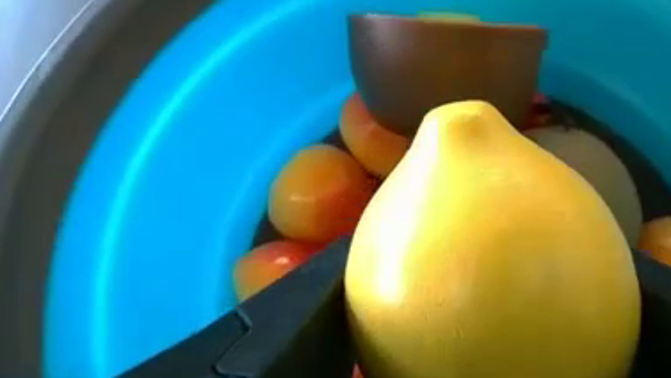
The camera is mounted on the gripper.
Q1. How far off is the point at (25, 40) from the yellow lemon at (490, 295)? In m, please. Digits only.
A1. 1.810

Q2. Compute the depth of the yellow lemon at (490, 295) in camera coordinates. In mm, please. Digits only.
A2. 64

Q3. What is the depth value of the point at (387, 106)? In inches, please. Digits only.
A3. 5.6

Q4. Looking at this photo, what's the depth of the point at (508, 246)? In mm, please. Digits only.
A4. 64

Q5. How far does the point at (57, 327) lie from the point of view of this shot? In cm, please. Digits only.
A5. 12.5

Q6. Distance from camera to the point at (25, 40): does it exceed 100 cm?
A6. Yes

